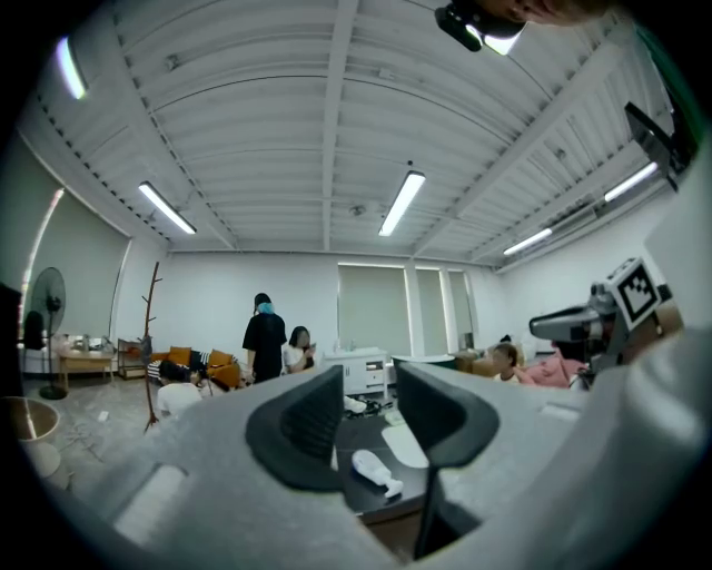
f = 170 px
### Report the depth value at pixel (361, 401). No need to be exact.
Pixel (361, 401) sits about 77 in away.

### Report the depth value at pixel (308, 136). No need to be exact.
Pixel (308, 136) sits about 49 in away.

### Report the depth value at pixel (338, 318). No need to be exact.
Pixel (338, 318) sits about 122 in away.

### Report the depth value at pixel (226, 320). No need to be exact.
Pixel (226, 320) sits about 100 in away.

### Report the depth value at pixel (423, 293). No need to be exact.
Pixel (423, 293) sits about 145 in away.

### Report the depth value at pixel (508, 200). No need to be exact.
Pixel (508, 200) sits about 80 in away.

